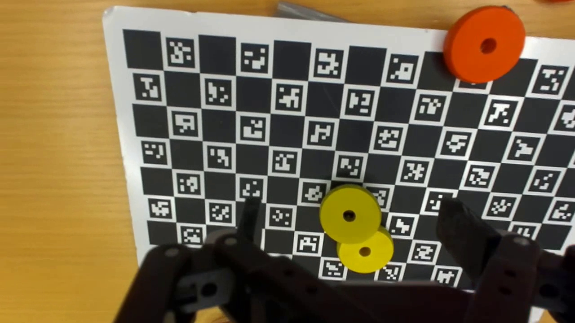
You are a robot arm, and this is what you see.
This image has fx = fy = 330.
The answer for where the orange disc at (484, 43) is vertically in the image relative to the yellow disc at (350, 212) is up.
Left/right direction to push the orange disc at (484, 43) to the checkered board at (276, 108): left.
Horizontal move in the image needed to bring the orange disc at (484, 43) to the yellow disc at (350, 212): left.
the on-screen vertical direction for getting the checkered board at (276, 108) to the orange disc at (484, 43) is up
